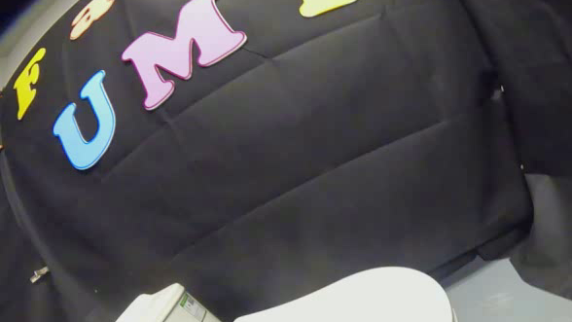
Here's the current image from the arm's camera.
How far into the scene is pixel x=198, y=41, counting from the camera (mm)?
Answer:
891
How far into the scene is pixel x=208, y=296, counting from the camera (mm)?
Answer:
1036
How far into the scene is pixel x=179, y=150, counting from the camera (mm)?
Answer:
951
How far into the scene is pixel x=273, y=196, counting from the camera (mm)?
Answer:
934
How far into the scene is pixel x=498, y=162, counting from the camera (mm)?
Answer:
823
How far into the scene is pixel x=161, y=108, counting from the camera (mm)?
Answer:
939
